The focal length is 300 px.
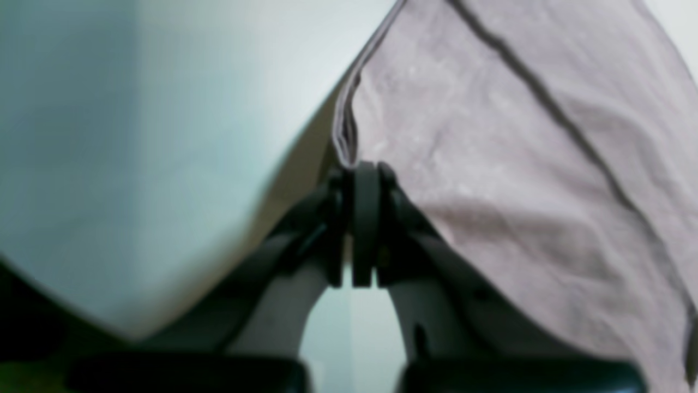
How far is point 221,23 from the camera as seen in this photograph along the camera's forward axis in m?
0.14

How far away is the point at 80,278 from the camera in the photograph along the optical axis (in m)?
0.11

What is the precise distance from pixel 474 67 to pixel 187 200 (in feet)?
0.56

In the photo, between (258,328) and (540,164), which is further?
(540,164)

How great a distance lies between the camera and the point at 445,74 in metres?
0.17

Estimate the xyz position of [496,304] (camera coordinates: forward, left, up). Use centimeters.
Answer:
(6.1, -2.9, -2.2)

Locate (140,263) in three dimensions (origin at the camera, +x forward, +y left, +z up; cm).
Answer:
(12.0, 8.7, -2.6)

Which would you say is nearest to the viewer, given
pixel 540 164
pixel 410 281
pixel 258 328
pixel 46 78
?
pixel 258 328

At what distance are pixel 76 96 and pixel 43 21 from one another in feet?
0.11

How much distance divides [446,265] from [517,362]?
31mm

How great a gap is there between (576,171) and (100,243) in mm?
266

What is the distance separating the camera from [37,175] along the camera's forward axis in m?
0.11

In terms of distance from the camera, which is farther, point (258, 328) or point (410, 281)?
point (410, 281)

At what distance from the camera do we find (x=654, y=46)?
23.4 cm

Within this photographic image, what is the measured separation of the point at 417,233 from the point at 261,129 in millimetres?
94

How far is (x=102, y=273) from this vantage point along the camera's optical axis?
0.380 feet

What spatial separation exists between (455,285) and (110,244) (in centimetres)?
13.1

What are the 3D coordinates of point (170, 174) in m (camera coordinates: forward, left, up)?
(0.126, 0.079, 0.011)

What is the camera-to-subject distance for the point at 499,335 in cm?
5.3

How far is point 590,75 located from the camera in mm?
209

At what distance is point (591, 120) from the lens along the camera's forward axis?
0.665ft

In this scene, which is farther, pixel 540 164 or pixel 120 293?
pixel 540 164

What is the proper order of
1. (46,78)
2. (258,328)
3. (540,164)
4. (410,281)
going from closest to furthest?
(258,328) < (410,281) < (46,78) < (540,164)
